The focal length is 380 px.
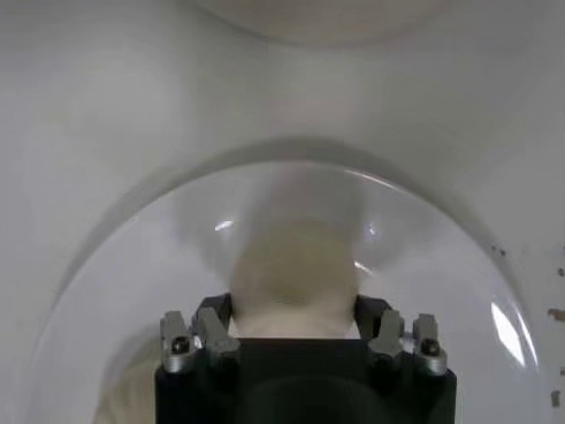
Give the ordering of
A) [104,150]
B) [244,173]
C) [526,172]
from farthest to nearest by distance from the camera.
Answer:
[526,172]
[104,150]
[244,173]

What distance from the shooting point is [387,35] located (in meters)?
0.284

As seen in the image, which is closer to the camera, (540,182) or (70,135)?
(70,135)

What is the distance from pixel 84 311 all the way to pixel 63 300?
1.4 centimetres

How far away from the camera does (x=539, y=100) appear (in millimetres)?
288

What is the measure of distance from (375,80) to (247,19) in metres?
0.102

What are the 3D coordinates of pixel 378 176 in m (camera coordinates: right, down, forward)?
(0.061, -0.023, 0.248)

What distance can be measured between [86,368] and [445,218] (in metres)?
0.244

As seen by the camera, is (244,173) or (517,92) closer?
(244,173)

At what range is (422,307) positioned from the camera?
25.7cm

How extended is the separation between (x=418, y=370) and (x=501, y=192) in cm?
18.2

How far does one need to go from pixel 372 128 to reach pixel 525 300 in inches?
6.48

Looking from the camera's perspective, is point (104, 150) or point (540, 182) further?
point (540, 182)

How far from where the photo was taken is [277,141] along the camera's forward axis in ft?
0.885

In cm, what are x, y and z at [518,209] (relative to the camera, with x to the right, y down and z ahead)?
(17.2, -0.2, 28.0)

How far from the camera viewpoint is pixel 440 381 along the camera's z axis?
0.483 ft

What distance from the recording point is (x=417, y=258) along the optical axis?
0.255 meters

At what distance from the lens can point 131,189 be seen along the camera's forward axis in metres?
0.258

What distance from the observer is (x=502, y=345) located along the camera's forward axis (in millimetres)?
251

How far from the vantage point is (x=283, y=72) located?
0.275 m

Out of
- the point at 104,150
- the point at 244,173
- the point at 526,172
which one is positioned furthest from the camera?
the point at 526,172

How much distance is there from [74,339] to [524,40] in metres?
0.376

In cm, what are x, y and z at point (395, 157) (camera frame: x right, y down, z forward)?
(8.1, -3.9, 27.6)
